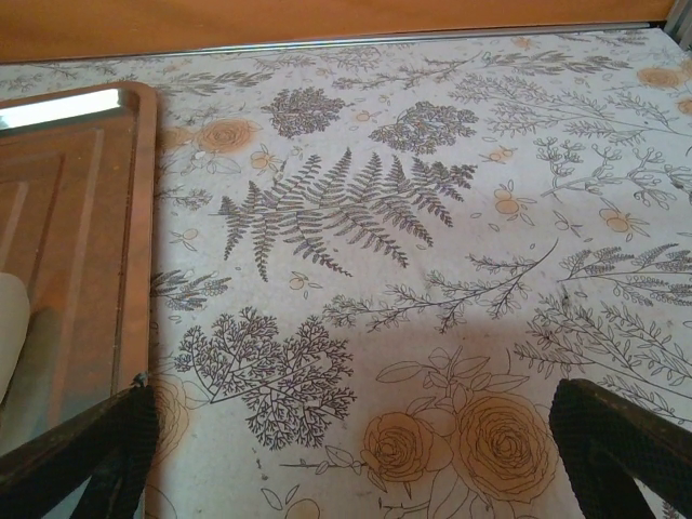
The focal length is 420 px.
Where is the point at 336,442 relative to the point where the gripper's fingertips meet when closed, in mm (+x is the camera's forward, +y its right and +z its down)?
(69, -6, 38)

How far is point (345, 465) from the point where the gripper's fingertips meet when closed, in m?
0.078

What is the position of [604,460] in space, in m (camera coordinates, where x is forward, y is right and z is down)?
(0.078, 0.048, 0.037)

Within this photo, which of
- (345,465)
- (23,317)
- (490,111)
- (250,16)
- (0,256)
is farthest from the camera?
(250,16)

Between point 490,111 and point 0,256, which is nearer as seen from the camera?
point 0,256

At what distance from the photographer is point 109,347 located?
195 millimetres

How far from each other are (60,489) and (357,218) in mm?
188

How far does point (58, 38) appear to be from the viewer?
399mm

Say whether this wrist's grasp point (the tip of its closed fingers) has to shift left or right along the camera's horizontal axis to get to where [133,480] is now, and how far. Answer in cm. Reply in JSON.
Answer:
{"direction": "left", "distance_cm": 4.7}

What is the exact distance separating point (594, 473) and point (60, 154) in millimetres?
343

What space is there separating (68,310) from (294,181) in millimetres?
139

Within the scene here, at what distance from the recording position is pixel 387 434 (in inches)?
6.51

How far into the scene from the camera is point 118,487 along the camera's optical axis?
0.270ft

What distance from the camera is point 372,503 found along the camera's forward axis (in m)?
0.151

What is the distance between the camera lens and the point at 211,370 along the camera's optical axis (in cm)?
18.6

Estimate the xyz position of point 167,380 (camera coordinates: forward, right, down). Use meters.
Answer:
(0.184, -0.079, 0.051)

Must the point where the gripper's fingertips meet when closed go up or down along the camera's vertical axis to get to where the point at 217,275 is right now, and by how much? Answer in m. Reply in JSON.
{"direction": "up", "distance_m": 0.026}

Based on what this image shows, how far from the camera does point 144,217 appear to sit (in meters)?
0.233

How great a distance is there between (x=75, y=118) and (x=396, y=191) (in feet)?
0.830

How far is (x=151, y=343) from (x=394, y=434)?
0.118 meters

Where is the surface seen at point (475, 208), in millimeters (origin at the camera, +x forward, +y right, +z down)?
(237, 72, -31)

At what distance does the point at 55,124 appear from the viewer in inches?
12.22

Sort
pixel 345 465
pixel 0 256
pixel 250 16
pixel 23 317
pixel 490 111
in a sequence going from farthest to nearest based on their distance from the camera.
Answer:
1. pixel 250 16
2. pixel 490 111
3. pixel 0 256
4. pixel 23 317
5. pixel 345 465

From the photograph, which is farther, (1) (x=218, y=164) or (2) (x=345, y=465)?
(1) (x=218, y=164)

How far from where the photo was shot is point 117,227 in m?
0.242

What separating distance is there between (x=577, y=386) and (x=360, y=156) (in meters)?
0.208
